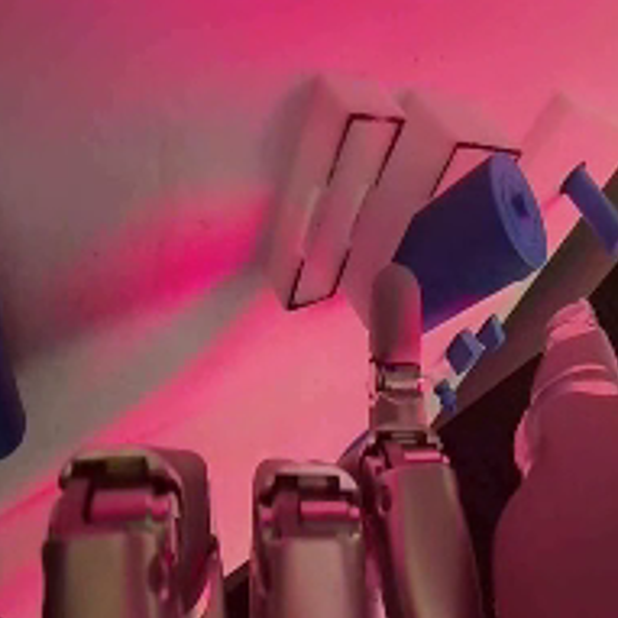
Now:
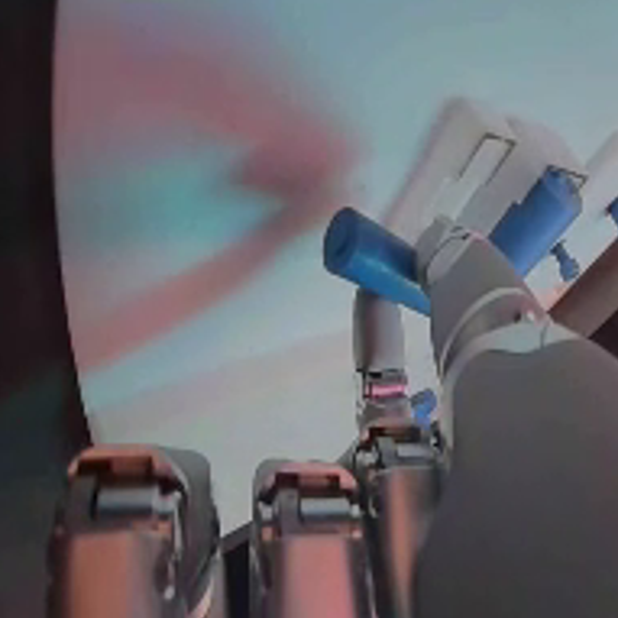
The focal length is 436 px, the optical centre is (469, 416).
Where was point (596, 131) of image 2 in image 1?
[532, 97]
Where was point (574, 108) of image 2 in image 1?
[494, 66]
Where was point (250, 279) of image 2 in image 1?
[97, 361]
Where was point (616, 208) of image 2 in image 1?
[571, 185]
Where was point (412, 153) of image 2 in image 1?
[267, 161]
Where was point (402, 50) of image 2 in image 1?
[204, 24]
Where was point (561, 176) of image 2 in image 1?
[481, 154]
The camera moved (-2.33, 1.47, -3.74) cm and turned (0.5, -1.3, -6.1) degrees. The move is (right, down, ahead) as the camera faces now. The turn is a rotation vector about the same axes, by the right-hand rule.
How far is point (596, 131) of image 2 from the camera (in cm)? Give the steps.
Match in image 1: (532, 97)
Lens distortion: too large to triangulate
Depth by eye: about 18.9 cm
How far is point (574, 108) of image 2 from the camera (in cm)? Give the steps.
Match in image 1: (494, 66)
Lens distortion: too large to triangulate
Depth by eye: about 16.3 cm
